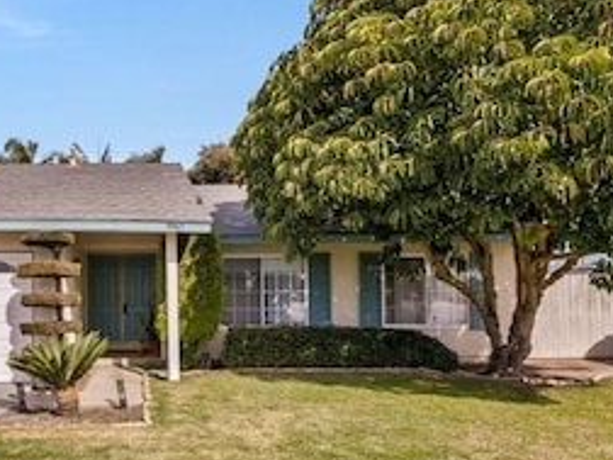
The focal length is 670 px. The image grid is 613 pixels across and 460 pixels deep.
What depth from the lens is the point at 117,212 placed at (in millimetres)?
11454

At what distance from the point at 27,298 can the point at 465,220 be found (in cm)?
659

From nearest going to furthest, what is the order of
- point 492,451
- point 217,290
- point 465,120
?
point 492,451 < point 465,120 < point 217,290

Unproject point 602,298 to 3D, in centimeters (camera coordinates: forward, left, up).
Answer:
(1624, -611, -155)

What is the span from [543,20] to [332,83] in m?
2.87

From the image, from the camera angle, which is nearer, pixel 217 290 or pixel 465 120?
pixel 465 120

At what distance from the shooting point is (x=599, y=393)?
11498 mm

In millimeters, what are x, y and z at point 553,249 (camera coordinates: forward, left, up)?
(12362, -3906, -380)

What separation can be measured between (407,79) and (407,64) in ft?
0.65

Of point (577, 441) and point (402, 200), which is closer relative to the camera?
point (577, 441)

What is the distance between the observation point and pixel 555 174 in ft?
29.7

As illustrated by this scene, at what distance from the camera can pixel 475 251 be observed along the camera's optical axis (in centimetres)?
1313

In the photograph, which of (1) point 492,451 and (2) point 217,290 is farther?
(2) point 217,290

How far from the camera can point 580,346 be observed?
16148 mm

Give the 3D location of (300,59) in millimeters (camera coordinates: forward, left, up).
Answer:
(11215, 206, 2689)

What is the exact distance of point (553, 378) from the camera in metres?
12.9

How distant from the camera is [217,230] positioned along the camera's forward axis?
14.5 m

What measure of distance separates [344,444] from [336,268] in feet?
23.7

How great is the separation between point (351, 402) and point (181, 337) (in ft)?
12.7

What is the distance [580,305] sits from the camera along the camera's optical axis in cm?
1617

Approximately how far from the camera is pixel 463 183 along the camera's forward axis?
9.80m

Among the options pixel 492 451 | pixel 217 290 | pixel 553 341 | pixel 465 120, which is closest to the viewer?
pixel 492 451

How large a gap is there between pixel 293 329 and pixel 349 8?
5895 millimetres
